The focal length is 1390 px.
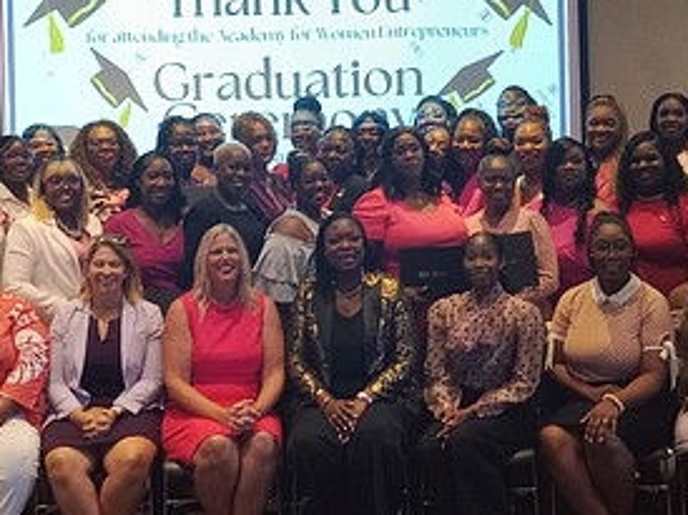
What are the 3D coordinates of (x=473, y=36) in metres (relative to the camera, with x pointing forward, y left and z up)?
(8.42, -0.79, 1.35)

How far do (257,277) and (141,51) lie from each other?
3.05 m

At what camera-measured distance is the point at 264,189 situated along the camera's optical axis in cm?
629

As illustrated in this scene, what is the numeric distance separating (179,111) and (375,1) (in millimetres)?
1377

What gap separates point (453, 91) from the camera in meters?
8.47

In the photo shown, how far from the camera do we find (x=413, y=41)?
843 centimetres

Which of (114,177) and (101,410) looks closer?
(101,410)

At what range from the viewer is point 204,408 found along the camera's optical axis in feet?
17.2

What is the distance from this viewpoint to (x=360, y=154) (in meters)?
6.38

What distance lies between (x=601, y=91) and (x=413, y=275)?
3.69 meters

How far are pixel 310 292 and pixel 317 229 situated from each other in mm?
542

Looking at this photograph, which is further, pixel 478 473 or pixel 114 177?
pixel 114 177

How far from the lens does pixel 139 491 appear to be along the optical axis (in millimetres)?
5132

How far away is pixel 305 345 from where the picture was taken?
542 centimetres

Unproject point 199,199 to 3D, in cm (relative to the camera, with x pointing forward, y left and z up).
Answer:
(616, 64, 26)

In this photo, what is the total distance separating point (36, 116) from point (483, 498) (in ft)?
14.7

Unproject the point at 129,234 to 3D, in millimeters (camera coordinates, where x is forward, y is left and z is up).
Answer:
(5796, 897, 96)

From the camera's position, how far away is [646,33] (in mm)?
8666

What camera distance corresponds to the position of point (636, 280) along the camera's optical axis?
5398 mm

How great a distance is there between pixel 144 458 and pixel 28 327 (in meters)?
0.65

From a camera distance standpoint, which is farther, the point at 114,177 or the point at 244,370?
the point at 114,177
